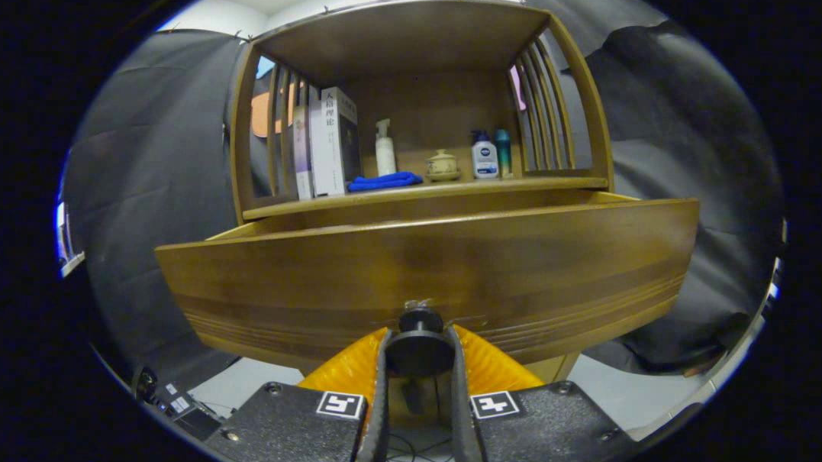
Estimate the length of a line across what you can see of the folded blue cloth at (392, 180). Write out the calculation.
True size ≈ 14.9 cm
Edge pixels: (348, 185), (421, 177)
Apparent size = √((421 - 348)² + (185 - 177)²) = 73 px
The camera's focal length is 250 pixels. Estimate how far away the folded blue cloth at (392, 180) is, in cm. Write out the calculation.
Distance = focal length · true size / apparent size = 250 · 14.9 / 73 = 51.0 cm
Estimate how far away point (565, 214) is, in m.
0.110
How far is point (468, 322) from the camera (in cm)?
12.9
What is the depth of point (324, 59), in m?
0.377
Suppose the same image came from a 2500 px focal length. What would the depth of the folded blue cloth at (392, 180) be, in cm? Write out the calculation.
Distance = focal length · true size / apparent size = 2500 · 14.9 / 73 = 510.3 cm
